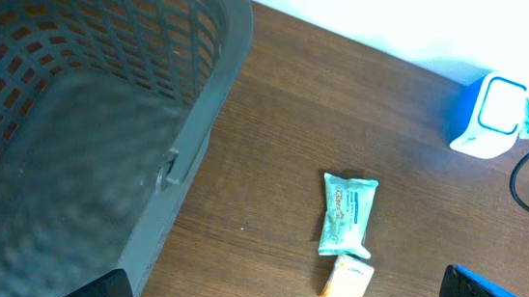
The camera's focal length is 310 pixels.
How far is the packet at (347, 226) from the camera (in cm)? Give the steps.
Actual size ~ 11.4 cm
Edge pixels: (345, 253), (351, 180)
Apparent size = sqrt((351 - 345)**2 + (253 - 180)**2) = 73 px
Depth = focal length * actual size / apparent size = 310 * 11.4 / 73 = 48.4 cm
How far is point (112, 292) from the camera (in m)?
0.086
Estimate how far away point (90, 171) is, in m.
0.445
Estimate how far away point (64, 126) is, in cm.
45.2
